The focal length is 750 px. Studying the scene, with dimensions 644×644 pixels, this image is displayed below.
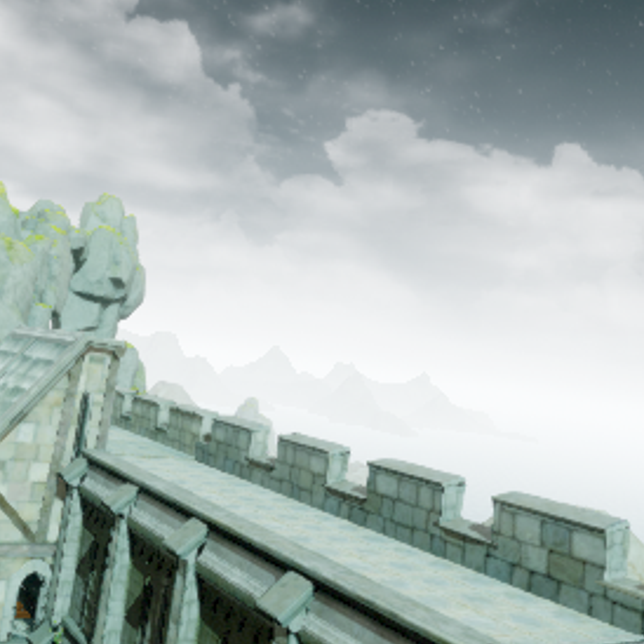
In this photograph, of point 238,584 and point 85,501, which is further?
point 85,501

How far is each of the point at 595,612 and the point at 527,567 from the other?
1.37 metres

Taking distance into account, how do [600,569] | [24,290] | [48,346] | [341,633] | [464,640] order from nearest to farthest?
[464,640] < [341,633] < [600,569] < [48,346] < [24,290]

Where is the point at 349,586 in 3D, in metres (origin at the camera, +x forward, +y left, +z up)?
(12.25, -0.32, -4.01)

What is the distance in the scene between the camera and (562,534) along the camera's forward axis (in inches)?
542

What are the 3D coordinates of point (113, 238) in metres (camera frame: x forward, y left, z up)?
(55.39, 15.97, 6.25)

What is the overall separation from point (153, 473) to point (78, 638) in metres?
4.61

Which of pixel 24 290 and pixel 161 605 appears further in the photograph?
pixel 24 290

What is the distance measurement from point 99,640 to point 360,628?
31.1ft

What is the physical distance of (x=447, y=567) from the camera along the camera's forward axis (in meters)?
15.1

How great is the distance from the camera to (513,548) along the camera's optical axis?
1455 cm

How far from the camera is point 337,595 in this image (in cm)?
1251

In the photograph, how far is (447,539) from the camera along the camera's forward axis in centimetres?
1581

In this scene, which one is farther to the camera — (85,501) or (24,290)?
(24,290)

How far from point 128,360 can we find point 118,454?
38.6 meters

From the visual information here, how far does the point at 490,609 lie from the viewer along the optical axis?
12.7m

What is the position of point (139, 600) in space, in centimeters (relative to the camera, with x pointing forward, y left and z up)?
(1827, 440, -650)

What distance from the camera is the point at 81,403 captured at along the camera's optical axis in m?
22.6

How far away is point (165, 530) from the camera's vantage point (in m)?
17.4

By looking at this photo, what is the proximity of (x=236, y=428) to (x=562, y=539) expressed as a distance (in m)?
11.1

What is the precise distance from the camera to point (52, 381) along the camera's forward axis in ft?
71.7

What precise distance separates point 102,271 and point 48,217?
745 centimetres

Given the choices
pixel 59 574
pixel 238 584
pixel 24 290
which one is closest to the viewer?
pixel 238 584
